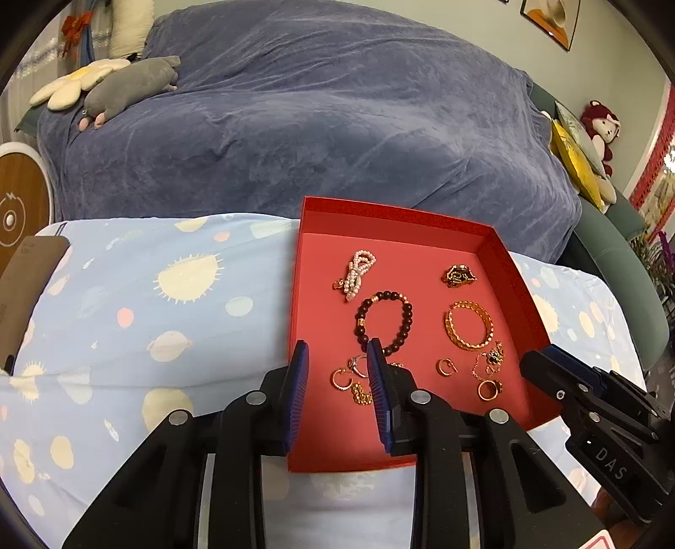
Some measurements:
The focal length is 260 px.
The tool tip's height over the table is 7.3 cm.
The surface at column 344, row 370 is 0.0 cm above the table.
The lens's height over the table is 19.5 cm.
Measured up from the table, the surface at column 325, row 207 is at 3.5 cm.
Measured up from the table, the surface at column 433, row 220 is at 4.0 cm.
